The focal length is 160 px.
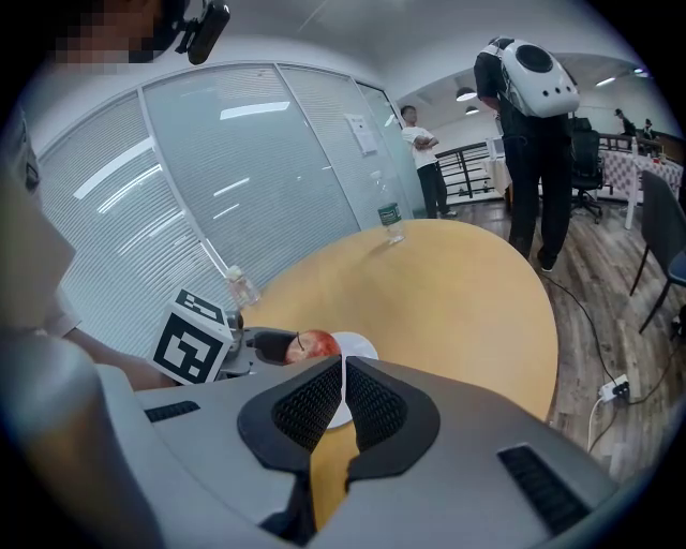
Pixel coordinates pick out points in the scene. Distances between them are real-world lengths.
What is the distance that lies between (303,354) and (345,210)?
1.305m

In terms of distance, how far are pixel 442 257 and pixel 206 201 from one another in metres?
1.084

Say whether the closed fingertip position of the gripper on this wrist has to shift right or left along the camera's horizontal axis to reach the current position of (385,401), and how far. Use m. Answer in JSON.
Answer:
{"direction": "right", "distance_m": 0.027}

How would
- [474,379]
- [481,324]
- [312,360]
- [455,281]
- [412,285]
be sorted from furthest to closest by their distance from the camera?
[412,285] → [455,281] → [481,324] → [474,379] → [312,360]

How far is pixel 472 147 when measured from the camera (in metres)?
1.823

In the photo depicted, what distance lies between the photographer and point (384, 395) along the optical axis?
66mm

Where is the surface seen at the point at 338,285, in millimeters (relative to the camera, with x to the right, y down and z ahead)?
(-17, 29, 454)

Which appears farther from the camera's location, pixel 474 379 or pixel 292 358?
pixel 292 358

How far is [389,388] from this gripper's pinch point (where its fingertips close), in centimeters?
5.0

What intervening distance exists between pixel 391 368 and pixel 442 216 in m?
2.886

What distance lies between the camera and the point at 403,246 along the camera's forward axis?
1.550 feet

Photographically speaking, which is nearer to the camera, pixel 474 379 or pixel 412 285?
pixel 474 379

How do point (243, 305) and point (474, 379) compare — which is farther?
point (243, 305)

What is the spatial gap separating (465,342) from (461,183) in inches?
130.22

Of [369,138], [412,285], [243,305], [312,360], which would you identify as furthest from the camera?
[369,138]

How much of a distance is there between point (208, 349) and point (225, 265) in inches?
33.86

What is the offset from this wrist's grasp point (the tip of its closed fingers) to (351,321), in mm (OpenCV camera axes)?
(21, 37, 205)

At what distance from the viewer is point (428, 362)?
175 mm

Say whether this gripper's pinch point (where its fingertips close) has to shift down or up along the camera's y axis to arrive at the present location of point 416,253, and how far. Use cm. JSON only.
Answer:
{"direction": "up", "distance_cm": 11.1}

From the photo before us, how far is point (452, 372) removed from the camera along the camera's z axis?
0.150 meters

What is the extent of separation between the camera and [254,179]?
827 millimetres

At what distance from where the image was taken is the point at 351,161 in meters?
1.321

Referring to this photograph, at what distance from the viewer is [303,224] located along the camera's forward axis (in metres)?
1.077

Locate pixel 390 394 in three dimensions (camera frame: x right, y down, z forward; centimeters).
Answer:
(2.1, 5.4, 6.3)

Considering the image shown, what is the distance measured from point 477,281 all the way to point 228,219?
106.9cm

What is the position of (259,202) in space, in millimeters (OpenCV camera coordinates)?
(-510, -445, 868)

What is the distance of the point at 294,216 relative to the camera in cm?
102.4
